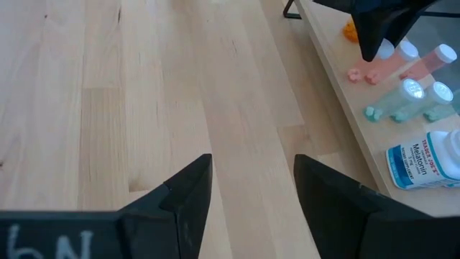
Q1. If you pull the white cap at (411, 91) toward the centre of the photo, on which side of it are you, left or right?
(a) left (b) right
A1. (a)

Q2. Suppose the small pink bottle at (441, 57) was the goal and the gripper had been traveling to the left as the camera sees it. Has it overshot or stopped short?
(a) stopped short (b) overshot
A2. (b)

